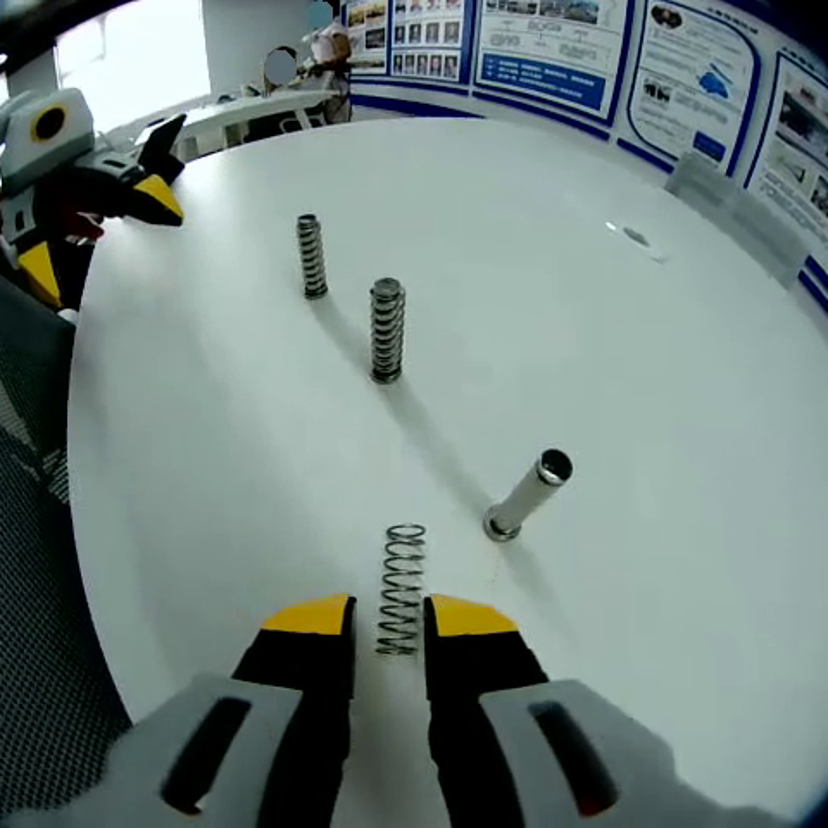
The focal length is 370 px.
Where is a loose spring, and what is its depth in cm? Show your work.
Position in the image: (401, 592)
Edge pixels: (381, 587), (423, 591)
Size in the image = √((423 − 381)² + (591 − 587)²) = 42 px
True size ≈ 1.6 cm
Distance from the camera = focal length × true size / size in the image = 370 × 1.6 / 42 = 14.1 cm
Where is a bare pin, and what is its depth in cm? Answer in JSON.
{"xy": [528, 492], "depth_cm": 10.7}
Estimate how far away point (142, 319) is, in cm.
22.2
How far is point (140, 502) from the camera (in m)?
0.146
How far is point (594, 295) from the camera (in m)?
0.244
